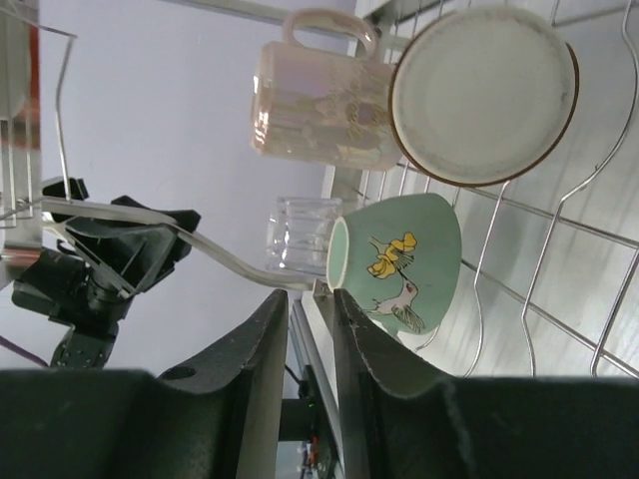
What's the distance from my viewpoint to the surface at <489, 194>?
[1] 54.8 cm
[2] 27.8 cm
2
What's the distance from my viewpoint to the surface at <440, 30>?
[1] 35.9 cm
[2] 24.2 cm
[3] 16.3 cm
3
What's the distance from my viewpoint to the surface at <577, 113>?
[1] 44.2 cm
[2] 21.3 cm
2
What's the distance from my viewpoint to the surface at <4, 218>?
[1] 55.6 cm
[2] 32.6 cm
2
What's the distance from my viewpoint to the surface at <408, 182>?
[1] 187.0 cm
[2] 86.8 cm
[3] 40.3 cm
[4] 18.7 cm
3
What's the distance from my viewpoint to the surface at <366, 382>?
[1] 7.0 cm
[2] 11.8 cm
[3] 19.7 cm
1
